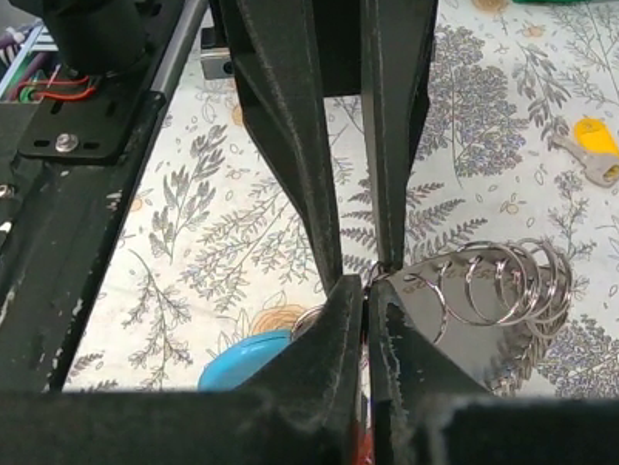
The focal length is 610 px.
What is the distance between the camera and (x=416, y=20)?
14.6 cm

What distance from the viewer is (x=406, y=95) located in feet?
0.493

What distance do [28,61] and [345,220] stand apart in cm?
29.3

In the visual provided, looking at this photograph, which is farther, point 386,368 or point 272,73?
point 272,73

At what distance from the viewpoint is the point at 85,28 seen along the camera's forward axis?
0.414 metres

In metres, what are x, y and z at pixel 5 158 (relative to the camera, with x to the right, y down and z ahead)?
(-0.204, -0.050, 0.427)

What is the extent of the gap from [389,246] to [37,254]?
11.50 inches

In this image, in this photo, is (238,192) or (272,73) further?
(238,192)

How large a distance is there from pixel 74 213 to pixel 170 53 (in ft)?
0.500

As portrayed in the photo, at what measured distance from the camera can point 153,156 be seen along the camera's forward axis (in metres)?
0.419

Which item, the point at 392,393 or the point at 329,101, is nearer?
the point at 392,393

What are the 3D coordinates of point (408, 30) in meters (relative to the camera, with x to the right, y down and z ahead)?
(0.024, -0.050, 0.147)

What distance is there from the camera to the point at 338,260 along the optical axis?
6.20 inches

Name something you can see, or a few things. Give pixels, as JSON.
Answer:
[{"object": "blue-tagged key", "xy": [241, 360]}]

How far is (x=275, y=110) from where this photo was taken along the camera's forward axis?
17.6 centimetres

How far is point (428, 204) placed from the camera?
37.4 centimetres

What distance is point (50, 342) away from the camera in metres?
0.349
